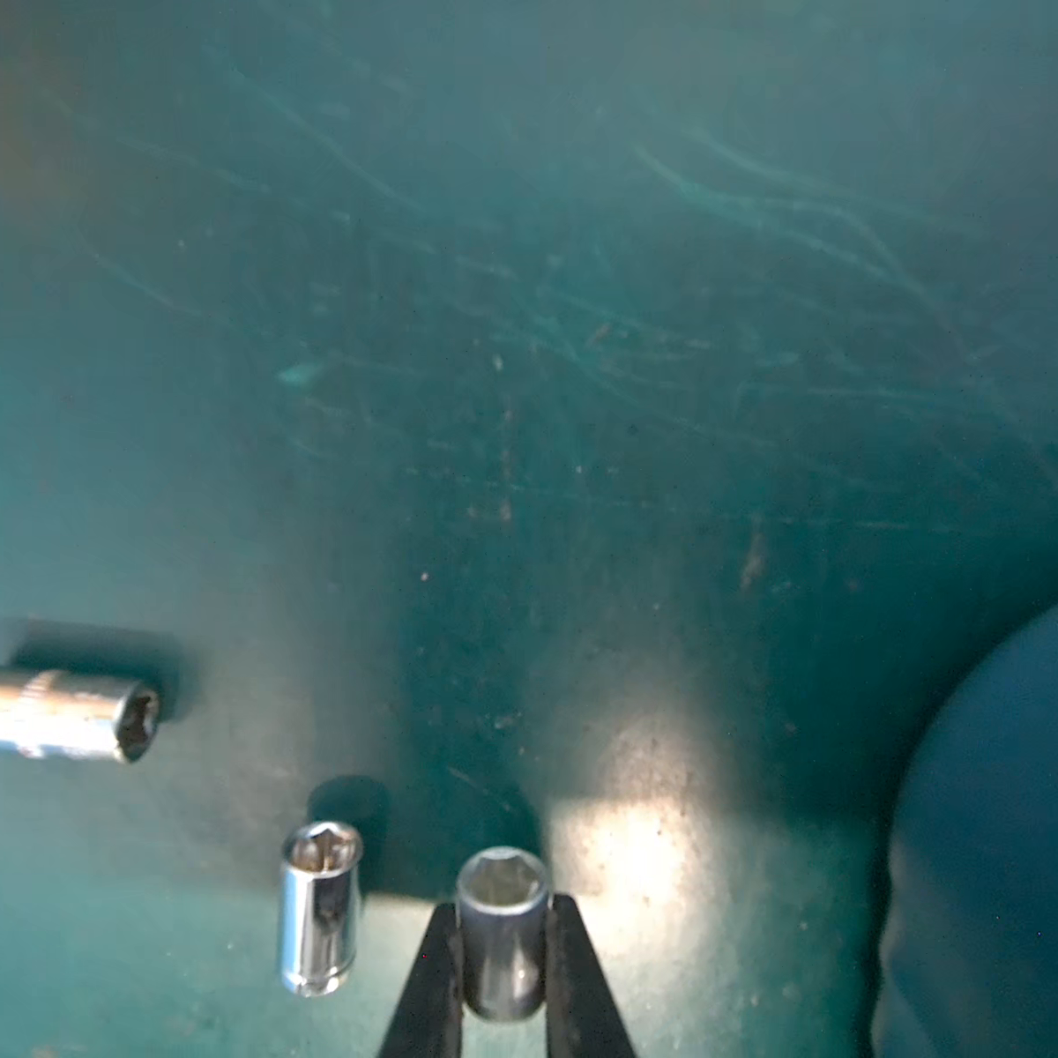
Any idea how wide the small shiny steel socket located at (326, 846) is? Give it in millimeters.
12

